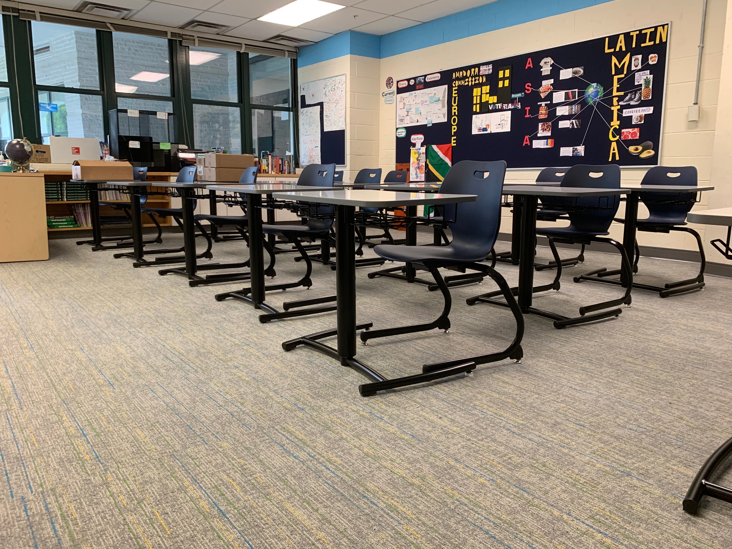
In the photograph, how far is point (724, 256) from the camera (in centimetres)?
432

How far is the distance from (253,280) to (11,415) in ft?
5.00

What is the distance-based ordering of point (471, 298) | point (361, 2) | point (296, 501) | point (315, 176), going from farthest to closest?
point (361, 2) → point (315, 176) → point (471, 298) → point (296, 501)

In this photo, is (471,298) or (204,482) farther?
(471,298)

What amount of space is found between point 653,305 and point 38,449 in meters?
3.23

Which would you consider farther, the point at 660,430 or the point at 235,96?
the point at 235,96

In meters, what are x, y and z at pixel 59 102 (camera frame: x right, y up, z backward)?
(-3.89, 2.18, -6.83)

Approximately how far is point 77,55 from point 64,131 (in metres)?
0.99

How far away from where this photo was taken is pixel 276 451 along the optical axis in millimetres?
1539

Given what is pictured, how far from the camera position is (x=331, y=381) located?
206cm

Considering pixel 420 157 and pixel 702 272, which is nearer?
pixel 702 272

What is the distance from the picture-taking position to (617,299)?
3.19m

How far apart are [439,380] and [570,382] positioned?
50cm

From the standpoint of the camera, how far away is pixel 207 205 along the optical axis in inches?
286

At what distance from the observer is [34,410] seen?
71.1 inches

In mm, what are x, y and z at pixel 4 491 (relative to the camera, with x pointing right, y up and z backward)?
(-904, -542, -1344)

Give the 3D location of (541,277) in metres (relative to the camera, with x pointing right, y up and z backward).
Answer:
(1.35, -0.03, -4.13)

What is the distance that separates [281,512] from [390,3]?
628 centimetres

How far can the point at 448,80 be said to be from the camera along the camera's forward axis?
6806mm

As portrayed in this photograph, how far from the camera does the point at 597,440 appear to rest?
5.23ft

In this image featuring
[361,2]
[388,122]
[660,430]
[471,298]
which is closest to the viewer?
[660,430]

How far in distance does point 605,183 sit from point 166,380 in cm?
283

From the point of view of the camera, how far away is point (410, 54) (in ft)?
24.0
